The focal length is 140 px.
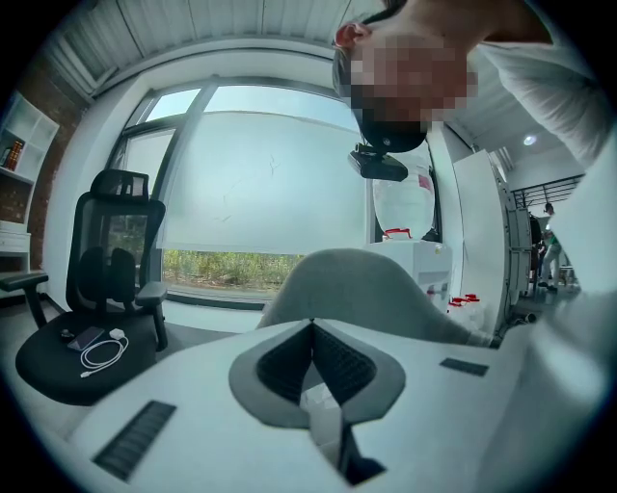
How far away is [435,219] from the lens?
1.230m

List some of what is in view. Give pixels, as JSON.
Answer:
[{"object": "white cable", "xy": [95, 367]}]

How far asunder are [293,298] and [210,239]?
945mm

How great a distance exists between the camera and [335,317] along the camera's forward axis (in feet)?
0.789

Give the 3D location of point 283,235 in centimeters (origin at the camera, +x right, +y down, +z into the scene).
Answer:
(-17.0, -7.7, 100.4)

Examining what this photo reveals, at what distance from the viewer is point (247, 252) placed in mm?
956

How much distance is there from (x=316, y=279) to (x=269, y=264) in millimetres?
802

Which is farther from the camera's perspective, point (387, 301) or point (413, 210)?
point (413, 210)

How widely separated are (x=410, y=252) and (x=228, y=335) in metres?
0.802

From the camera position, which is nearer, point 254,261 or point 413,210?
point 413,210

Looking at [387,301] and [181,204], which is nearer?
[387,301]

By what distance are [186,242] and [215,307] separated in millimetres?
510

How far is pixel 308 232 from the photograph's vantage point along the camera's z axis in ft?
3.408

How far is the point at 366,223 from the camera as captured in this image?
1.123m

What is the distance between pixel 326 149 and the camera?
1.083m

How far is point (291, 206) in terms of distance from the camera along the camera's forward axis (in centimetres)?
101.9

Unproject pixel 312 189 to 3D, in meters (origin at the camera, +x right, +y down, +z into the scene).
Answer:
(0.035, -0.434, 1.053)

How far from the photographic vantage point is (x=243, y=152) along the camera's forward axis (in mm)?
954
